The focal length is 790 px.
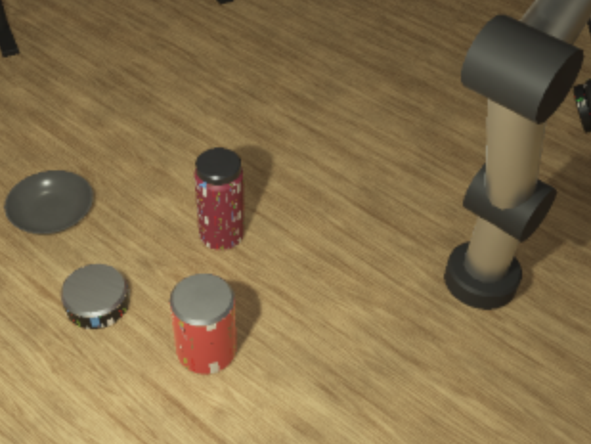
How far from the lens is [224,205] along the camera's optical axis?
100.1cm

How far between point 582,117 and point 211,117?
1.798ft

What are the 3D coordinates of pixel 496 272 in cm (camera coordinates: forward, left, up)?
(99.5, -24.8, -6.3)

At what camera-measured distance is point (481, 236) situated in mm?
965

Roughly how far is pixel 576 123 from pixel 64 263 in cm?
81.8

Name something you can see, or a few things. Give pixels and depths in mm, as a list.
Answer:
- jar [218,198]: 989 mm
- can [94,295]: 968 mm

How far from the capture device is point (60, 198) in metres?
1.120

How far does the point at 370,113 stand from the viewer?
127.7cm

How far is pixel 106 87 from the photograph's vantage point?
1300mm

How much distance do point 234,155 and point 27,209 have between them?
330 mm

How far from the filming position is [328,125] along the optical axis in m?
1.254

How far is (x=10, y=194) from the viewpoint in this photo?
3.573 feet

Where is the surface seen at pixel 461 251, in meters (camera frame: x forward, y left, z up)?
(1.042, -0.216, -0.039)

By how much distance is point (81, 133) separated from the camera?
48.09 inches
